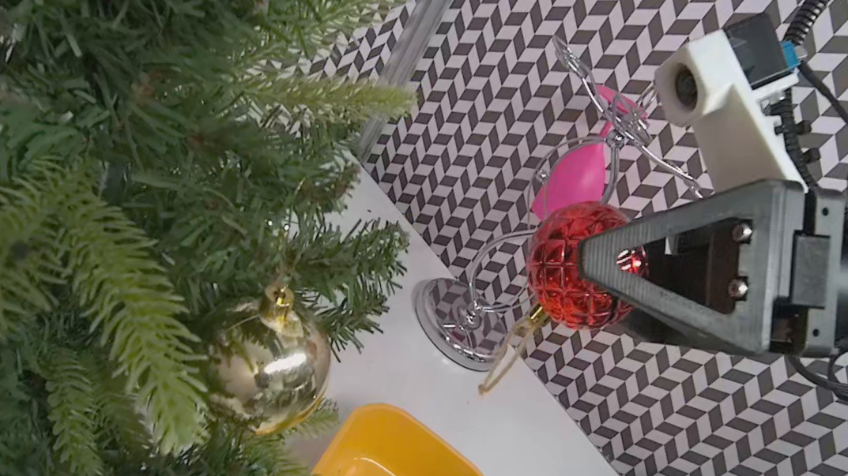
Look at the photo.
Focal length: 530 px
* **required jaw opening for the gold ornament @ (272,352):** 47 mm
